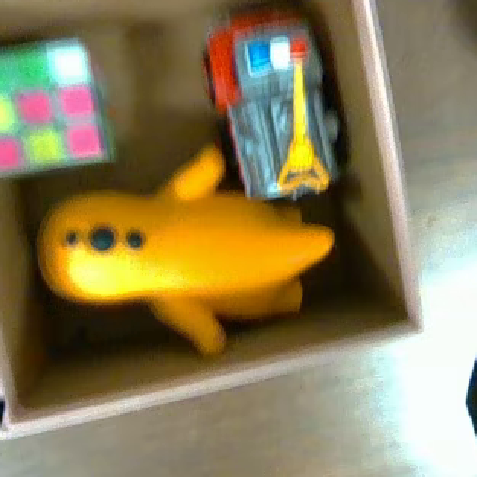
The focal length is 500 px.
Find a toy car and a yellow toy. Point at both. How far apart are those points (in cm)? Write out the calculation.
Toy car: at (262, 64), depth ~ 23.8 cm
Yellow toy: at (198, 250), depth ~ 24.5 cm
Difference in the image plane ~ 9.5 cm
Depth difference = 24.5 - 23.8 = 0.7 cm
Total distance = sqrt(difference in the image plane**2 + depth difference**2) = sqrt(9.5**2 + 0.7**2) = 9.5 cm
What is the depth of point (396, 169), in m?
0.222
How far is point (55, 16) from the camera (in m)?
0.252
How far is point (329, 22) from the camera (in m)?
0.249
